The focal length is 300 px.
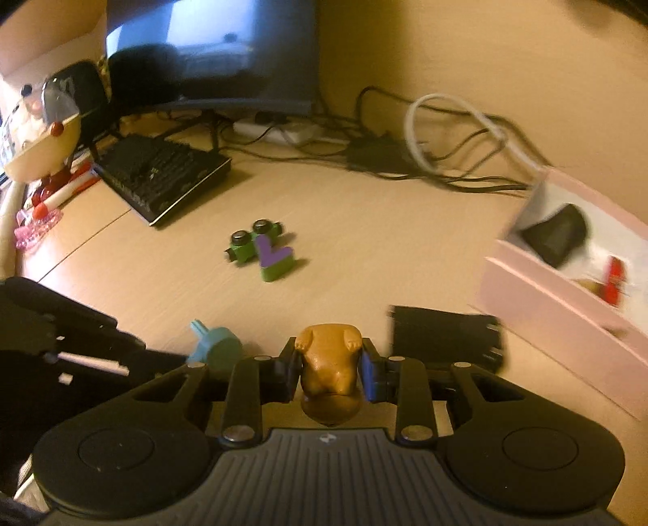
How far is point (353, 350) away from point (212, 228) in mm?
260

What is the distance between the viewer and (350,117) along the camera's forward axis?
1.478ft

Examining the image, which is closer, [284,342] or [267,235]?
[284,342]

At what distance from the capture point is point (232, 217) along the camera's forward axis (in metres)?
0.333

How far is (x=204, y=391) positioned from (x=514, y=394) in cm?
8.6

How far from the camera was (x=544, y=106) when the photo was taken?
0.839 feet

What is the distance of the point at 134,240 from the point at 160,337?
0.167 m

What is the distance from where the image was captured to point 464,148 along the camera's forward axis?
36.5 cm

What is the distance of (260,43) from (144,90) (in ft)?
1.270

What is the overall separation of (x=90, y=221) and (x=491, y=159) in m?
0.605

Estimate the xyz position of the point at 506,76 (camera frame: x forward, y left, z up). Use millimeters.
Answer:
(265, -218, 237)

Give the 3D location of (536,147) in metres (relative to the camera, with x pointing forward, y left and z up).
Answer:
(0.294, -0.264, 0.155)

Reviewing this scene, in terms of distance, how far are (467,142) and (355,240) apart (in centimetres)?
22.9

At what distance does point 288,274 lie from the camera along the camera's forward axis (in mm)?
262

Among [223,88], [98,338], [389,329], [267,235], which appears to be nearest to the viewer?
[98,338]

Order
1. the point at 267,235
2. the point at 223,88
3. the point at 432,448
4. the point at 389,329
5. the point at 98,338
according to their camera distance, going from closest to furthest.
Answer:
the point at 432,448 < the point at 98,338 < the point at 389,329 < the point at 267,235 < the point at 223,88

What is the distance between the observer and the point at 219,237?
308 millimetres

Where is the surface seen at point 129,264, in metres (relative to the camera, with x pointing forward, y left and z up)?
(0.287, 0.222, 0.006)

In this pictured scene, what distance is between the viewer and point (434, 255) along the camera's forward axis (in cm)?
27.0

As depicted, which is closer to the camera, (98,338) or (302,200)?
(98,338)

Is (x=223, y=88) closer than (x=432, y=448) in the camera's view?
No

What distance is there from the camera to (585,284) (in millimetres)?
204

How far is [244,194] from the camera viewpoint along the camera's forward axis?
36.8 cm
